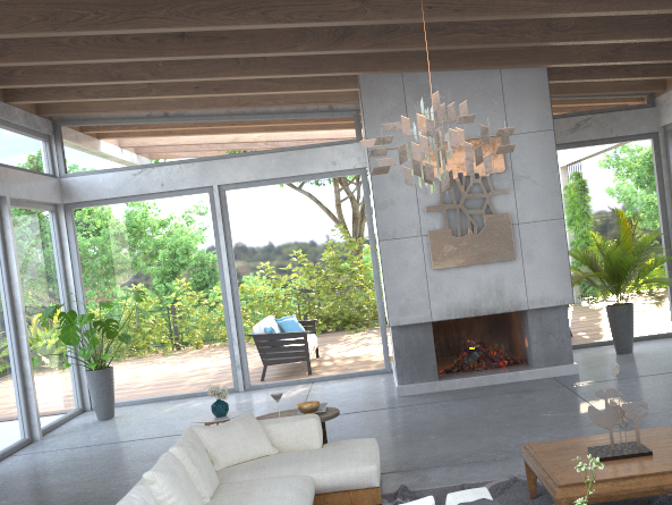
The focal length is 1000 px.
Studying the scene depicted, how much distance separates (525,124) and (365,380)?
12.6ft

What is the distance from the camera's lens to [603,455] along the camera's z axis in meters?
5.46

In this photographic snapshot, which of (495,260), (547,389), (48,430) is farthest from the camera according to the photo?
(48,430)

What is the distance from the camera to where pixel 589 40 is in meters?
9.06

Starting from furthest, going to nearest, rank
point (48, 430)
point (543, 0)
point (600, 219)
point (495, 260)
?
1. point (600, 219)
2. point (48, 430)
3. point (495, 260)
4. point (543, 0)

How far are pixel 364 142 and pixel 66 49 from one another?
15.6ft

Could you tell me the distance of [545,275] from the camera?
10.9 meters

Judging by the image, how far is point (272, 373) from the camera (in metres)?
13.1

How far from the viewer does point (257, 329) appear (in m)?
13.1

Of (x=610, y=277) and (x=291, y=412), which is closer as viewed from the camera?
(x=291, y=412)

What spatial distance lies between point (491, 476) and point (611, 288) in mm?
5324

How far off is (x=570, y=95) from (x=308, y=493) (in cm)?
837

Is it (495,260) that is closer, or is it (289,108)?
(495,260)

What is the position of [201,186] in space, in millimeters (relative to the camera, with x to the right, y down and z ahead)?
(-1724, -840, 13071)

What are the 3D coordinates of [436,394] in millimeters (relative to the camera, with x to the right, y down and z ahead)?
(1087, 1526, 10736)

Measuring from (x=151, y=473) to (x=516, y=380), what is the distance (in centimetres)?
640

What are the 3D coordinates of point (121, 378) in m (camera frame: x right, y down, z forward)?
(-2.77, 1.64, 13.19)

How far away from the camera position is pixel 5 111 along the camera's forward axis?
451 inches

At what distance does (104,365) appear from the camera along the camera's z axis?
39.9ft

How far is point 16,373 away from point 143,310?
2069mm

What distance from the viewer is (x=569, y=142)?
12.9m

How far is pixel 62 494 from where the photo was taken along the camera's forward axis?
8.16m

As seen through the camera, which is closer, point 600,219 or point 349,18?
point 349,18
